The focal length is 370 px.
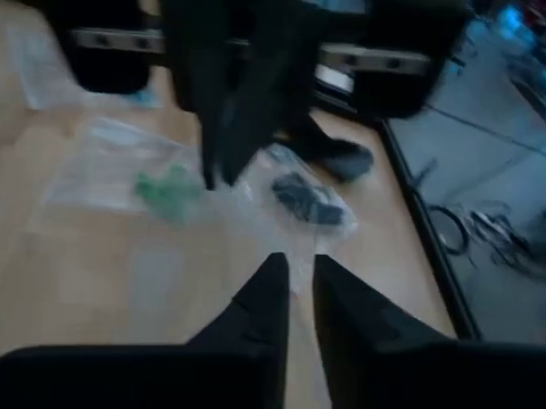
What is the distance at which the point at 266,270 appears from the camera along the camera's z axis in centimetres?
9.1

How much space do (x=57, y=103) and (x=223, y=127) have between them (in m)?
0.359

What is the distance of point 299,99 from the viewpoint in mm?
181

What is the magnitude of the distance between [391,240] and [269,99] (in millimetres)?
407

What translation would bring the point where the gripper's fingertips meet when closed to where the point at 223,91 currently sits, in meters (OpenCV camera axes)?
(-0.027, -0.066, 0.043)

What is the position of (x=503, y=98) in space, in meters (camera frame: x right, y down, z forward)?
(2.486, -1.149, 4.051)

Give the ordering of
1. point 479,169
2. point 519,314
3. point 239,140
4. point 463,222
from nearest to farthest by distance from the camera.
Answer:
point 239,140
point 519,314
point 463,222
point 479,169

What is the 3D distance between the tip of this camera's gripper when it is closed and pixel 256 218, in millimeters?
320

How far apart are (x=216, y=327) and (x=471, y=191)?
262.4 cm

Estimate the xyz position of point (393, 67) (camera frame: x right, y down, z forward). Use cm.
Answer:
(5.7, -6.6, 17.9)

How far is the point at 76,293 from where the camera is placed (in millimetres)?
292

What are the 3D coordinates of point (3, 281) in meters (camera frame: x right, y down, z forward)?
(-0.207, 0.059, 0.274)

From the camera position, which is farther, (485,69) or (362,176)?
(485,69)

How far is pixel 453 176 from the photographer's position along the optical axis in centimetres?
240.8

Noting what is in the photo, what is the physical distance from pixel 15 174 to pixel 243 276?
237mm

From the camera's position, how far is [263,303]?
0.072 m

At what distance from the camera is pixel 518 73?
4770mm

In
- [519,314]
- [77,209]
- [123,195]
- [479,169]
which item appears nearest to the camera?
[77,209]

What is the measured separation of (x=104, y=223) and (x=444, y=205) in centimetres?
207.3

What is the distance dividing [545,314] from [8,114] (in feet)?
7.422

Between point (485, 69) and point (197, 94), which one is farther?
point (485, 69)

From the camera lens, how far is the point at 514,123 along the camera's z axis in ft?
12.028

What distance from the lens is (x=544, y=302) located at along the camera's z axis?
1893mm

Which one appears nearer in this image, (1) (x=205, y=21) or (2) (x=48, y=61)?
(1) (x=205, y=21)

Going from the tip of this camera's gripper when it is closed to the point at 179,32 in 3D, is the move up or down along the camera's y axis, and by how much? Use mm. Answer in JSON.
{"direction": "up", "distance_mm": 92}

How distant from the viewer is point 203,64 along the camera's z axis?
15.6 cm

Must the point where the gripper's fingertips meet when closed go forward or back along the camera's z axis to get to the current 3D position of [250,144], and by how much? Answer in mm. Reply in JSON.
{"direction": "forward", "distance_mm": 39}
